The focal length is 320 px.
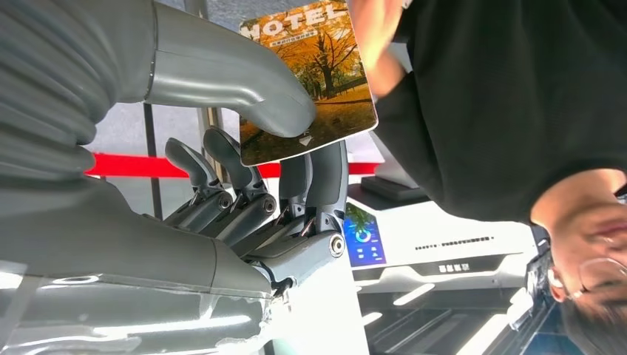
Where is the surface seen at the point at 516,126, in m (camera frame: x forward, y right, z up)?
(0.538, 0.348, 0.095)

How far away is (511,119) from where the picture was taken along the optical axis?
540mm

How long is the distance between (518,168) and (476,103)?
0.434 ft

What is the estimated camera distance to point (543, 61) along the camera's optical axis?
1.731ft

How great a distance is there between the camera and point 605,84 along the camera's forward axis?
0.50 metres

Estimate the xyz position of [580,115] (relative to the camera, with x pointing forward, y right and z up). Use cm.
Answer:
(51.1, 43.4, 10.7)

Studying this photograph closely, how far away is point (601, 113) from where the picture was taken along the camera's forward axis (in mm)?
505

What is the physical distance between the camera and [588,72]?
510 millimetres

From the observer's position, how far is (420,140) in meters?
0.62

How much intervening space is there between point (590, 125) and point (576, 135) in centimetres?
2.5

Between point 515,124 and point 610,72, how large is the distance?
15.3 cm

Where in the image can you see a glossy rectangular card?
[313, 78]

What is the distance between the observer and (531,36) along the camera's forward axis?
0.53 metres

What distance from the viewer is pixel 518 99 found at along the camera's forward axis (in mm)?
536

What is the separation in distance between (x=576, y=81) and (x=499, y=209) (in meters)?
0.24
